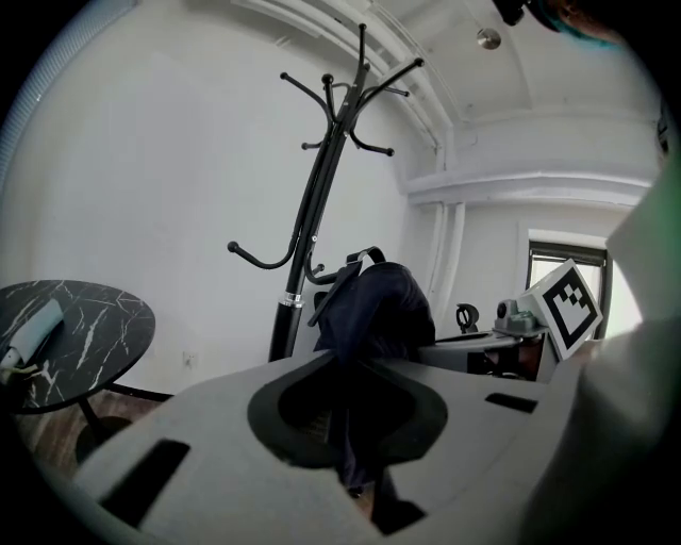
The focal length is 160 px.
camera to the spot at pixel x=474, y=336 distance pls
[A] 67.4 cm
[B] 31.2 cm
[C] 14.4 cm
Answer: C
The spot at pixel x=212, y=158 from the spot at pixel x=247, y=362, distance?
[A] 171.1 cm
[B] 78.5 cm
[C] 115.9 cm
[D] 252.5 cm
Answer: C
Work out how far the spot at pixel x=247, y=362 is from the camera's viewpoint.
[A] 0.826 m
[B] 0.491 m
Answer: A
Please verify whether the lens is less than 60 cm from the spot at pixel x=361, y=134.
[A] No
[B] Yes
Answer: A
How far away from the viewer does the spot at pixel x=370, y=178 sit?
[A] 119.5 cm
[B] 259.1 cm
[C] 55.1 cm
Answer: A
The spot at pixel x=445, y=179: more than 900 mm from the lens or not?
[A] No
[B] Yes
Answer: B
